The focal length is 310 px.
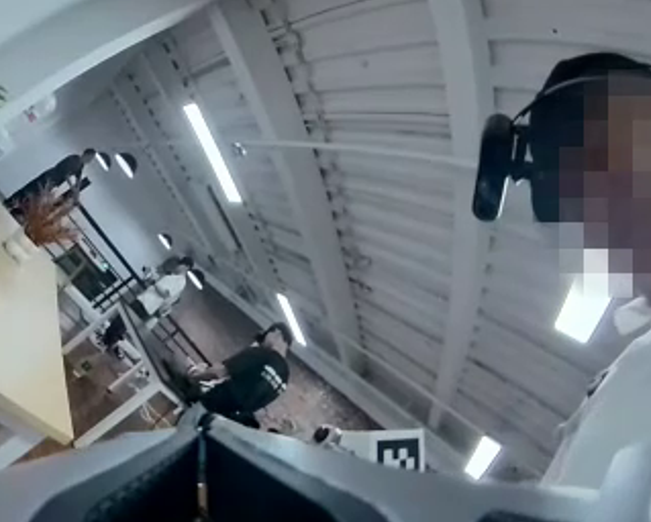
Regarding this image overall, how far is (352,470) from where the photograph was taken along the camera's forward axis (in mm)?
78

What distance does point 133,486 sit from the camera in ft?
0.18

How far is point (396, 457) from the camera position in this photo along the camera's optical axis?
25.5cm

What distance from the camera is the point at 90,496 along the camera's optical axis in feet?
0.15

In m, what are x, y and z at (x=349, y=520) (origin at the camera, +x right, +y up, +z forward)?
(0.010, -0.055, 0.057)

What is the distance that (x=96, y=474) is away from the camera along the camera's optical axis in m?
0.05

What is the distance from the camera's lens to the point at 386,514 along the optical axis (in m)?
0.06

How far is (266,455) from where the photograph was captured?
0.08 metres

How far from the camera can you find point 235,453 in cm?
8.2

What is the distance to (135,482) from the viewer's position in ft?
0.19
